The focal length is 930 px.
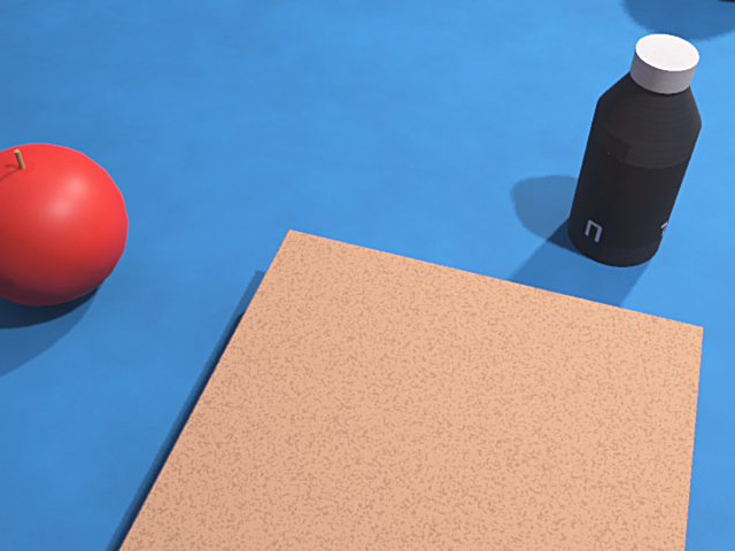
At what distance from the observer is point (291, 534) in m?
0.360

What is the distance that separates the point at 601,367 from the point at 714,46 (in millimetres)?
350

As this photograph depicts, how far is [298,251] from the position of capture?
0.461 m

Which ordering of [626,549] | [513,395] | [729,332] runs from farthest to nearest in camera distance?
[729,332], [513,395], [626,549]

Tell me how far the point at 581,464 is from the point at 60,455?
23.3 cm

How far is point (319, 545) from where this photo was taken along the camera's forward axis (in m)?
0.357

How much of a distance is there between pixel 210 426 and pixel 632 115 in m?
0.247

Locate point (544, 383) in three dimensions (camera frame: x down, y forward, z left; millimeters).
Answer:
(48, 409, -79)

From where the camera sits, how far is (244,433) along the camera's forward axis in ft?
1.282

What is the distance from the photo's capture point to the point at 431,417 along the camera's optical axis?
0.397m

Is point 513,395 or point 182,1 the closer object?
point 513,395

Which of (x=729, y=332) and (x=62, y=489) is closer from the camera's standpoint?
(x=62, y=489)

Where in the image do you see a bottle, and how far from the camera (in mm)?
(636, 155), 451 mm

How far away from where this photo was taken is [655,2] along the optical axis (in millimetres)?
694

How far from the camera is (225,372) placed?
16.21 inches

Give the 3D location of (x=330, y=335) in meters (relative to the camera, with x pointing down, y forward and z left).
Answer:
(0.028, 0.426, 0.017)

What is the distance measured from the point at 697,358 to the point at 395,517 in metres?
0.161

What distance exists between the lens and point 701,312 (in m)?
0.488
